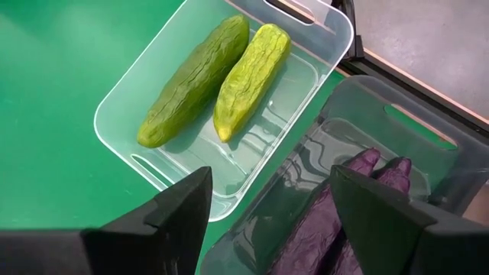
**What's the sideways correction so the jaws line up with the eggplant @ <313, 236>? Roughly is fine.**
Just about 5 centimeters right.

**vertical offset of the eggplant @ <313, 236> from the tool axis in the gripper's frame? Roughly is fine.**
That's 9 centimeters down, gripper frame.

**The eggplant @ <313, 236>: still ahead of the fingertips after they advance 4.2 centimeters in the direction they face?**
yes

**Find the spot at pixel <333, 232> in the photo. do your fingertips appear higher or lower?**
The fingertips are higher in the photo.

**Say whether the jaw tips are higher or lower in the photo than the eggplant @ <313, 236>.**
The jaw tips are higher in the photo.

